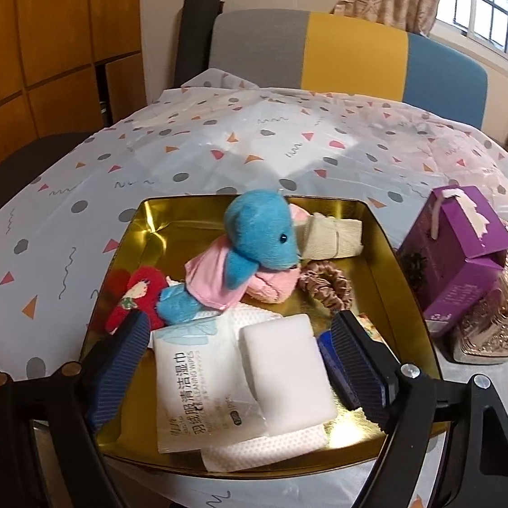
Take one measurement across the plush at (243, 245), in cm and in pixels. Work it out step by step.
Actual span ≈ 13.8 cm
Endpoints: (160, 297), (291, 216)
Span in the image = sqrt((291 - 160)^2 + (297 - 216)^2) = 154 px
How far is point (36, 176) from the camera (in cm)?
50.2
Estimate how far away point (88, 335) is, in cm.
18.6
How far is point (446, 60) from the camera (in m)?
0.66
